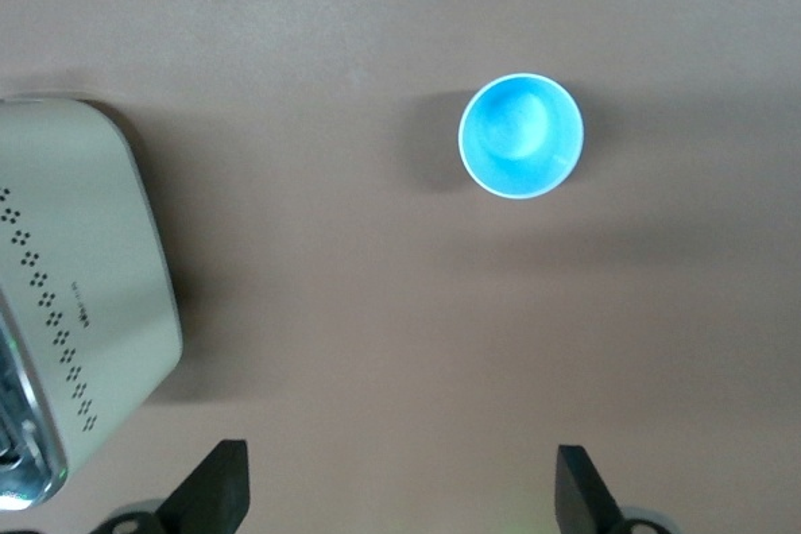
The forward distance from the fingertips along the gripper's axis to the sky-blue cup is 24.9 centimeters.
The side of the gripper that the sky-blue cup is on is the right.
In the gripper's camera frame, the direction toward the sky-blue cup is up.
